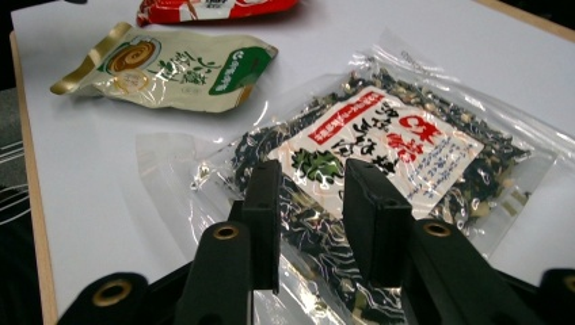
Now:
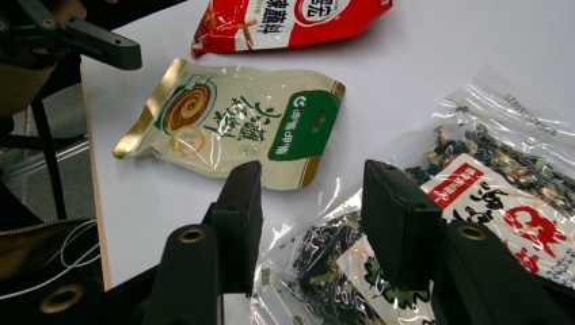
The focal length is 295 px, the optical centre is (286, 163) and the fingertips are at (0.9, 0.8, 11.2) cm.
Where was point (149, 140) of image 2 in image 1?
[92, 79]
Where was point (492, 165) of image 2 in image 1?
[392, 93]
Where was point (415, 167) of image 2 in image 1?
[333, 93]
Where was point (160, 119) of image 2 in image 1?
[103, 65]
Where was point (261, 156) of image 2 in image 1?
[202, 94]
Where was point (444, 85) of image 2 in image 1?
[356, 48]
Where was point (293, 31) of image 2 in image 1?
[233, 8]
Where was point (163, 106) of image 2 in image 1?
[106, 56]
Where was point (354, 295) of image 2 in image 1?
[282, 176]
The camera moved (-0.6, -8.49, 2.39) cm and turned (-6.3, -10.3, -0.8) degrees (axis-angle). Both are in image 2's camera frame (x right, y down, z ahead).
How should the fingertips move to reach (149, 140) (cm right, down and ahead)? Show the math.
Same point in image 1: (92, 79)
Lens distortion: small
Without the rotation = (92, 79) rotated by (6.3, 10.3, 0.8) degrees = (157, 50)
Disparity in y = 50 - 140 = -90 px
Pixels from centre = 50 - 163 = -113 px
Depth = (focal length * move down - pixels from centre * move ahead) / disparity = (295 * (-8.49) - (-113) * 2.39) / (-90) = (-2504.55 - (-270.07)) / (-90) = -2234.48 / (-90) = 24.8 cm
Right of the camera = (x - centre x) * depth / focal length = (149 - 286) * 24.8 / 295 = -11.5 cm
Down from the camera = (y - centre y) * depth / focal length = (140 - 163) * 24.8 / 295 = -1.9 cm
Offset = (right, down, depth) - fingertips = (-11.5, -1.9, 24.8) - (0.9, 0.8, 11.2) = (-12.4, -2.7, 13.6) cm
Is that point where the fingertips would close? no
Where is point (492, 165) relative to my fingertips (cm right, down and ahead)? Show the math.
Same point in image 1: (392, 93)
Lens distortion: small
Without the rotation = (392, 93) rotated by (6.3, 10.3, 0.8) degrees = (463, 52)
Disparity in y = 52 - 165 = -113 px
Pixels from centre = 52 - 163 = -111 px
Depth = (focal length * move down - pixels from centre * move ahead) / disparity = (295 * (-8.49) - (-111) * 2.39) / (-113) = (-2504.55 - (-265.29)) / (-113) = -2239.26 / (-113) = 19.8 cm
Right of the camera: about 14.0 cm
Down from the camera: about 0.2 cm
Offset = (right, down, depth) - fingertips = (14.0, 0.2, 19.8) - (0.9, 0.8, 11.2) = (13.1, -0.6, 8.6) cm
Is that point where the fingertips would close? no
